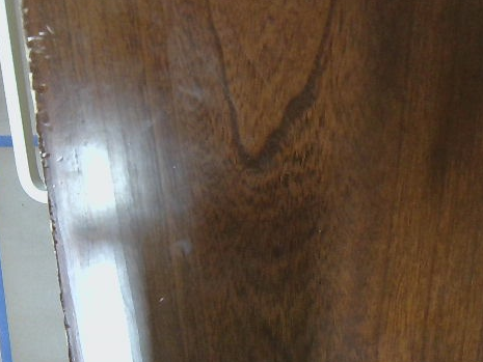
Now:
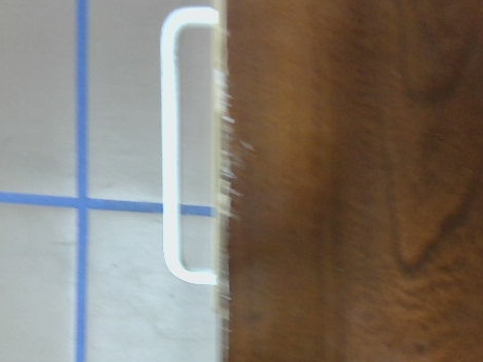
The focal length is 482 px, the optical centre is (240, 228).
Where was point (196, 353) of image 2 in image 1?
hidden
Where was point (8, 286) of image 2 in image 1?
out of view
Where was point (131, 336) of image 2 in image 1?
[49, 278]
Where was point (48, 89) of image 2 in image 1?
out of view
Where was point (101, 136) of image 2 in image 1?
out of view
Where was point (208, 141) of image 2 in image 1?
hidden
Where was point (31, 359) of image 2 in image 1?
out of view
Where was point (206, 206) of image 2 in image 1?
hidden
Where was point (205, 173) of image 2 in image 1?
hidden
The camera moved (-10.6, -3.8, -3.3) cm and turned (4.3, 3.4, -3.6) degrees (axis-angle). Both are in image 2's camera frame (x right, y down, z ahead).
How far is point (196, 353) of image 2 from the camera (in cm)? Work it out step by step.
Same point in image 1: hidden, so can't triangulate
Depth ≈ 48.5 cm
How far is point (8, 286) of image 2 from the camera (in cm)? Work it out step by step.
Same point in image 1: out of view, so can't triangulate
Depth ≈ 46.6 cm
